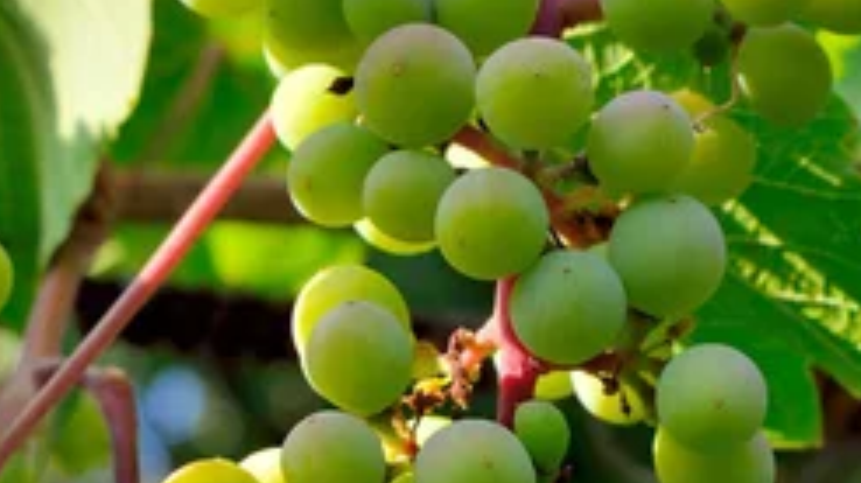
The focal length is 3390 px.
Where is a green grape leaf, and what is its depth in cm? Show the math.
Location: (810, 278)
Edge pixels: (789, 131), (817, 439)
Span in the image = sqrt((817 - 789)**2 + (439 - 131)**2) = 309 px
True span ~ 3.8 cm
Distance = focal length * true span / span in the image = 3390 * 3.8 / 309 = 41.7 cm
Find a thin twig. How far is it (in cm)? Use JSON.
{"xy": [99, 330], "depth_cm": 40.2}
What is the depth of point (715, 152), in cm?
37.2
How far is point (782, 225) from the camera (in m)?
0.417
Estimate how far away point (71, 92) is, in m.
0.476
